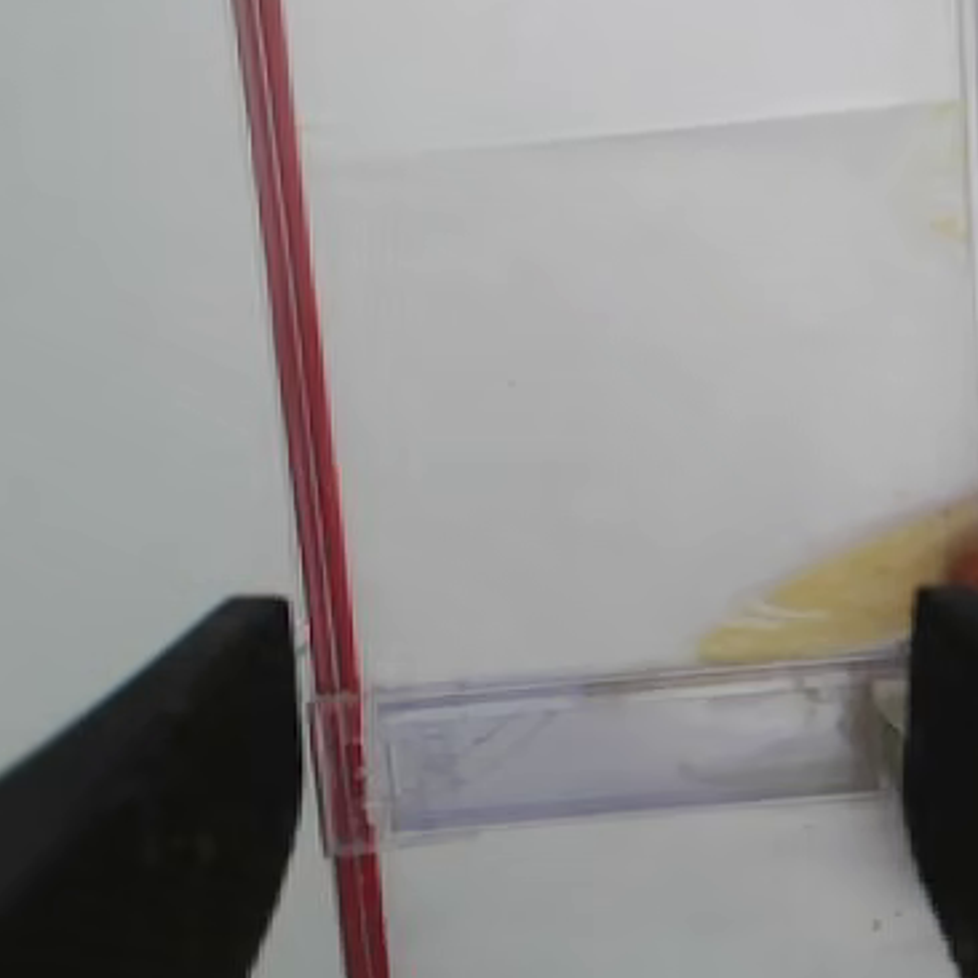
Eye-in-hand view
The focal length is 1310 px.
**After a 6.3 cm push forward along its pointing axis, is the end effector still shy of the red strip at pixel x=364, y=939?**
yes

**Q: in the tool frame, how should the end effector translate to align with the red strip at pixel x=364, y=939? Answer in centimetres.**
5.7 cm to the left, 17.7 cm down

